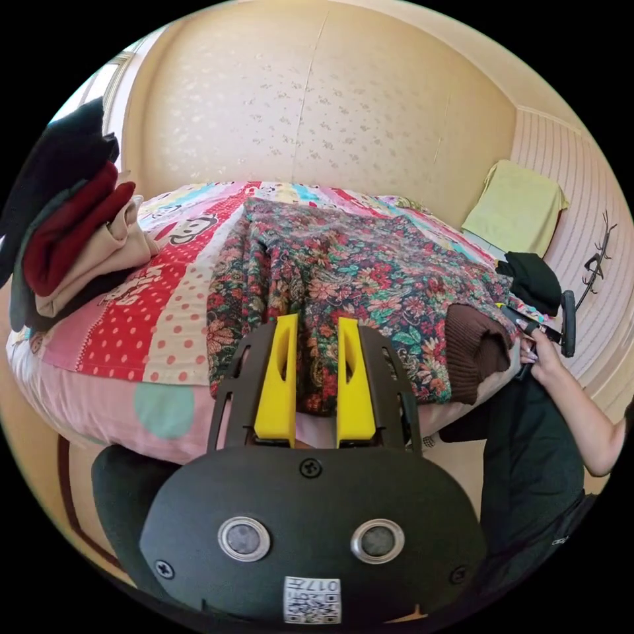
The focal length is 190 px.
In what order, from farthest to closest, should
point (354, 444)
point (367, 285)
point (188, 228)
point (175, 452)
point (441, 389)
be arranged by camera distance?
point (188, 228) → point (367, 285) → point (441, 389) → point (175, 452) → point (354, 444)

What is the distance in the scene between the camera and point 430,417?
158mm

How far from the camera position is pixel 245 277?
0.676ft

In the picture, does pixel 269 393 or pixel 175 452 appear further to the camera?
pixel 175 452

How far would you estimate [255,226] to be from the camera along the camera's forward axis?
0.271 meters

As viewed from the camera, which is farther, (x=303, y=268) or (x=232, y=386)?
(x=303, y=268)

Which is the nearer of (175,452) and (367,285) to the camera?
(175,452)

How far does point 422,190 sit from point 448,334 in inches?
68.33

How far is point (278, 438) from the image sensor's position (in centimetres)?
6.2

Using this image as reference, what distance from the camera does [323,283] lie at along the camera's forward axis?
0.756ft

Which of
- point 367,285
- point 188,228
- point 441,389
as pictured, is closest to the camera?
point 441,389

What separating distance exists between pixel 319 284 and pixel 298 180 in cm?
134.9

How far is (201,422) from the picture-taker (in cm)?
11.7

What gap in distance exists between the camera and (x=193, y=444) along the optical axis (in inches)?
4.32

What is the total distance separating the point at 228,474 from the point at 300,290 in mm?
180

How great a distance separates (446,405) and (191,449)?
0.806 ft

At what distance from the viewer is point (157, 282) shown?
0.198 metres

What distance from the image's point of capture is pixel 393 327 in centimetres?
17.9

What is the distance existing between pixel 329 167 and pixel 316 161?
102 millimetres

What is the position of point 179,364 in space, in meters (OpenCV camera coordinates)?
(-0.118, 0.034, 0.131)

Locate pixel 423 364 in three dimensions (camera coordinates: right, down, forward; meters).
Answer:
(0.100, 0.038, 0.160)

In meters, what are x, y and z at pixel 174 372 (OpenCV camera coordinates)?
(-0.121, 0.040, 0.127)

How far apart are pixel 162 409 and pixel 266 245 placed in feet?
0.773
